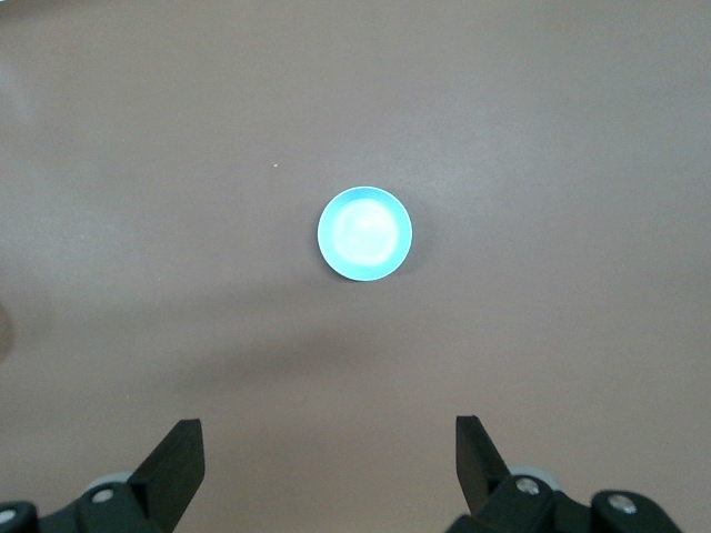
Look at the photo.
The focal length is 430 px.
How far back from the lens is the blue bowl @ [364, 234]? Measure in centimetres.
58.6 centimetres.
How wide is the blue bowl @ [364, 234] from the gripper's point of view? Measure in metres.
0.126 metres.
